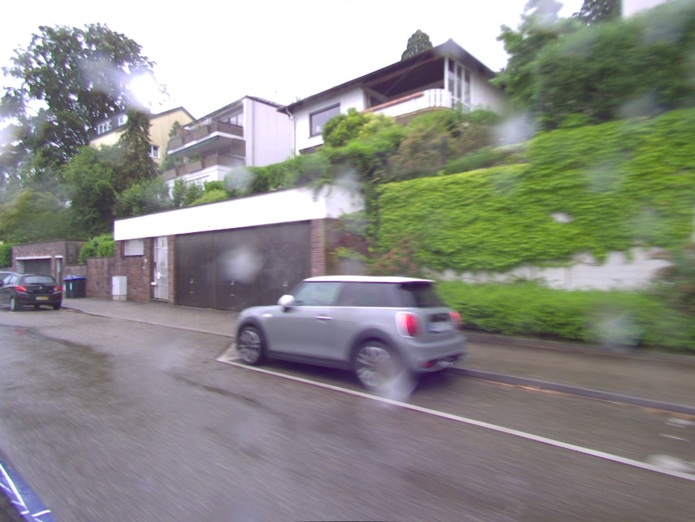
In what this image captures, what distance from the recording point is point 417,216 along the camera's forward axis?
1174cm

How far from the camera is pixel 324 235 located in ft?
38.3

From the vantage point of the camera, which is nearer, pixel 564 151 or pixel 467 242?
pixel 564 151

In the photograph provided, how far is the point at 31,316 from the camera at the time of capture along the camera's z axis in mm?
15227

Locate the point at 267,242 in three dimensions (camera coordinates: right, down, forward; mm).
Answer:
(-2463, -568, 13412)

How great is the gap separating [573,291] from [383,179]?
6174 millimetres

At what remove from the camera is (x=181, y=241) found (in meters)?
17.0

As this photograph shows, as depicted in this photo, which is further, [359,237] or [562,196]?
[359,237]

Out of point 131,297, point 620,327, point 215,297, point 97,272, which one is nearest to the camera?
point 620,327

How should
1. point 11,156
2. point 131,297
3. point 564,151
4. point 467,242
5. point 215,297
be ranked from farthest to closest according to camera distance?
point 11,156 > point 131,297 > point 215,297 > point 467,242 > point 564,151

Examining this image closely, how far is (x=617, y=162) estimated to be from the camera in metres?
8.64

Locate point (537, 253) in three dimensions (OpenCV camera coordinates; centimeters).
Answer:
(423, -15, 964)

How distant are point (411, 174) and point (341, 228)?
8.17 feet

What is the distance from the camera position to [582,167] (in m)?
9.09

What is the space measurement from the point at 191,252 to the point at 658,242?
14386 millimetres

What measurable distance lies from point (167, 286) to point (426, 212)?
461 inches

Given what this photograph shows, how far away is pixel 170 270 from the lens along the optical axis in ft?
56.1

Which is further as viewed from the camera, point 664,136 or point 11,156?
point 11,156

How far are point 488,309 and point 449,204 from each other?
349 cm

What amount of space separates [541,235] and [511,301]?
2043 millimetres

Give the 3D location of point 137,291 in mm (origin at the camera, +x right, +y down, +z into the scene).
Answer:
(-9269, 1300, 19143)

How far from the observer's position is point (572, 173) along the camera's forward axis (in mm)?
9145

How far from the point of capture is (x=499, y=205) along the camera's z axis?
33.5 feet
